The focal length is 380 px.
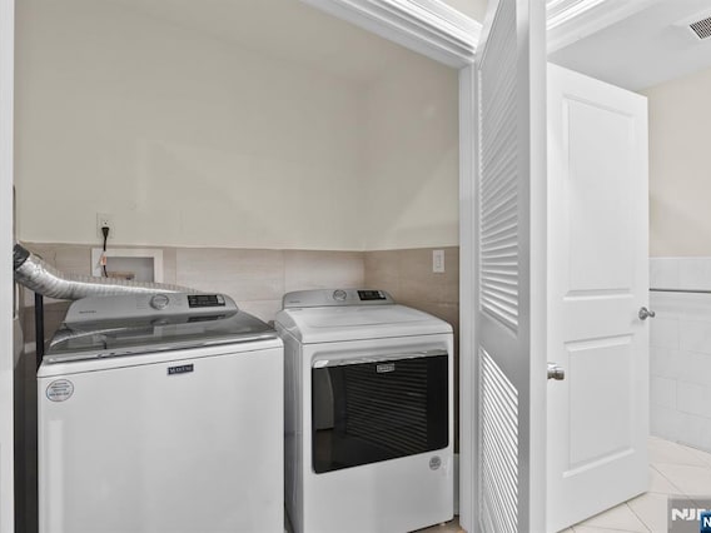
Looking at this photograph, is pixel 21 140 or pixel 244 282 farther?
pixel 244 282

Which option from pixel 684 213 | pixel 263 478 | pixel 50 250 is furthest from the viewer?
pixel 684 213

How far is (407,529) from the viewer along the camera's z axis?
63.3 inches

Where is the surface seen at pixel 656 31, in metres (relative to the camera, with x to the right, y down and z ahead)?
(1.43, -1.11, 1.84)

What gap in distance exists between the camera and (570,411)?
5.58 ft

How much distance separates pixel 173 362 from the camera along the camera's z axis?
1.19m

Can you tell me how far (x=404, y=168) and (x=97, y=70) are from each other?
158cm

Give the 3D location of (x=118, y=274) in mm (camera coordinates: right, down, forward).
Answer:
(-1101, 38, 1740)

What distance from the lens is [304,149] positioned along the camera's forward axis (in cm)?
229

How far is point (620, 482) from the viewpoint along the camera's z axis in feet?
6.00

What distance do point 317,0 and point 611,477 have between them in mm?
2357

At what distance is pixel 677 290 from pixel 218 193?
9.15 ft

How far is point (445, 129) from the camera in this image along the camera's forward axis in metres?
1.96

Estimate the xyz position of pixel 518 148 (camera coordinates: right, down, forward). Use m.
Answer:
(0.40, -0.29, 0.94)

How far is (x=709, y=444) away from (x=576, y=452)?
4.21ft

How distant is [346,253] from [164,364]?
145cm

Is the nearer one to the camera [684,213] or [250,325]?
[250,325]

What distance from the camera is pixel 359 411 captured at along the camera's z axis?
153 centimetres

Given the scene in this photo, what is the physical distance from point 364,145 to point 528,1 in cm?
171

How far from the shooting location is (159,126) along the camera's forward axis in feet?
6.04

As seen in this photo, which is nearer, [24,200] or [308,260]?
[24,200]

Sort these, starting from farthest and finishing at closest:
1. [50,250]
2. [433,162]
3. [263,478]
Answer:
[433,162], [50,250], [263,478]

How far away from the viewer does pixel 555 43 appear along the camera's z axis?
5.74ft
